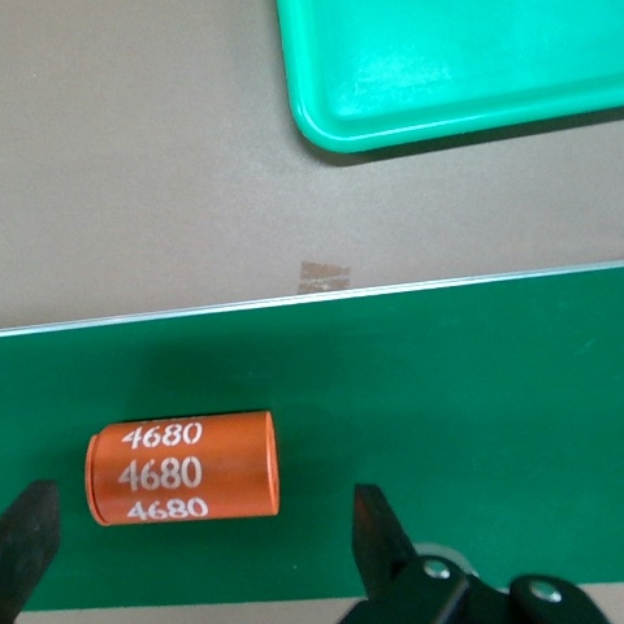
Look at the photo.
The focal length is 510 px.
Could a parallel gripper set to 5.8 centimetres close around the orange cylinder at pixel (198,467)? Write 1 for yes and 0 for no. -> 1
what length is the orange cylinder at pixel (198,467) -> 8 centimetres
camera to the orange cylinder at pixel (198,467) distance pls -> 21 centimetres
